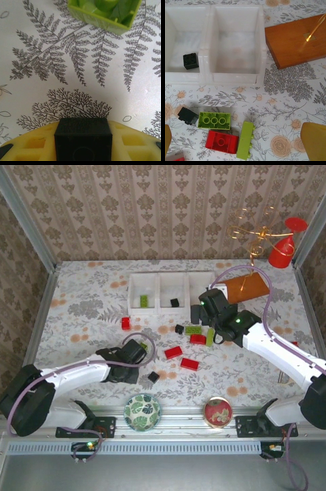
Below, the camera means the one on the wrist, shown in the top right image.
left or right from the jaws to the red brick @ (221, 141):
Left.
end effector approach offset of the red brick @ (221, 141):
4.2 in.
